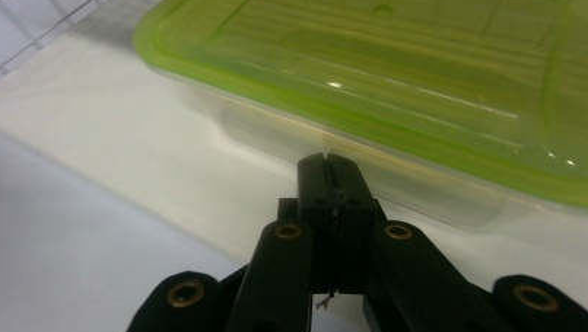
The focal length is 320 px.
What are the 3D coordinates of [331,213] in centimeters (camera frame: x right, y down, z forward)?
(0.9, 1.2, 7.8)

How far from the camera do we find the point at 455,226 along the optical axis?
0.11 meters

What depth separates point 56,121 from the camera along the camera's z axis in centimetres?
16.1

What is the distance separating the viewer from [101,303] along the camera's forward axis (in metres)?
0.12

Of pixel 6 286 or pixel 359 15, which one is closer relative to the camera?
pixel 6 286

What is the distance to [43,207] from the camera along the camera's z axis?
0.15 m

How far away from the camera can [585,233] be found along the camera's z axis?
0.11 metres

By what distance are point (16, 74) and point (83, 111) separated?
6.4 cm

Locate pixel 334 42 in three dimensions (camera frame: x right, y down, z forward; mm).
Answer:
(23, -70, 180)

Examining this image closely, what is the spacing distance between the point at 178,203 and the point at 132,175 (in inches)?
1.11

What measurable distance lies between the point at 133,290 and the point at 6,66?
6.45 inches

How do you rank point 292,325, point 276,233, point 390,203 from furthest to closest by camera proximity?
point 390,203, point 276,233, point 292,325

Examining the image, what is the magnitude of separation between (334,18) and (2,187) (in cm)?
19.8

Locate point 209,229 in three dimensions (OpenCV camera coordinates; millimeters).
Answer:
(-32, 24, 121)

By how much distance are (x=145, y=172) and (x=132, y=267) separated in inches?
1.58

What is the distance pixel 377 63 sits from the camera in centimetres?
17.1

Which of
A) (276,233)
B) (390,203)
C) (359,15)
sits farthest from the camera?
(359,15)

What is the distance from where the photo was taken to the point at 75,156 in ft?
0.48

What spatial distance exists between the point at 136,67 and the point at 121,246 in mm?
101

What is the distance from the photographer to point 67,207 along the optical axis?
0.488 feet

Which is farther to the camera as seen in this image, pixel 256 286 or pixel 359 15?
pixel 359 15

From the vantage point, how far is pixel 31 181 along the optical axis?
15.9cm

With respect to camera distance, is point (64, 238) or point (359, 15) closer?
point (64, 238)
